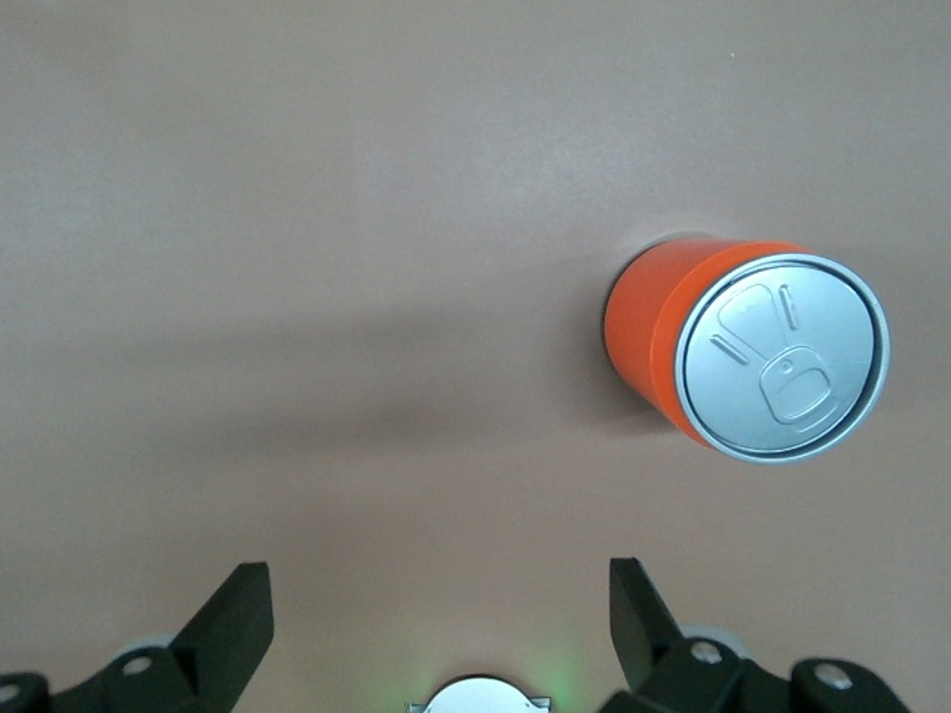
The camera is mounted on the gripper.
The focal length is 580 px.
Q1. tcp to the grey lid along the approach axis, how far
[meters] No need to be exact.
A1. 0.27

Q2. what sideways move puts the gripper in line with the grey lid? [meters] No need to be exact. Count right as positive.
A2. 0.24

